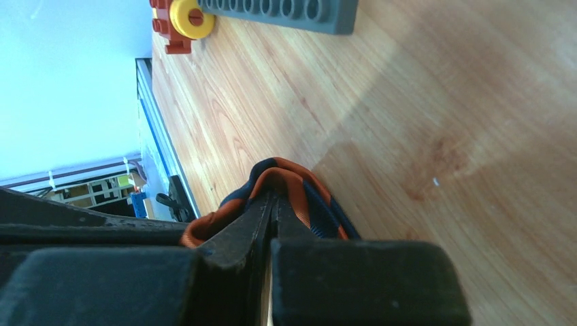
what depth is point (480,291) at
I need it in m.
Relative to the camera, point (480,291) sits at a depth of 0.088 m.
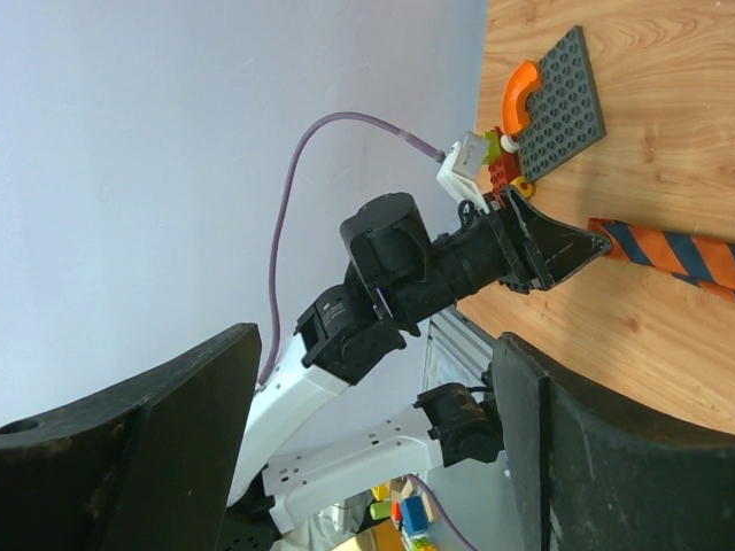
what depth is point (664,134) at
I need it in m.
Relative to the camera, point (664,134) sits at a depth of 0.422 m.
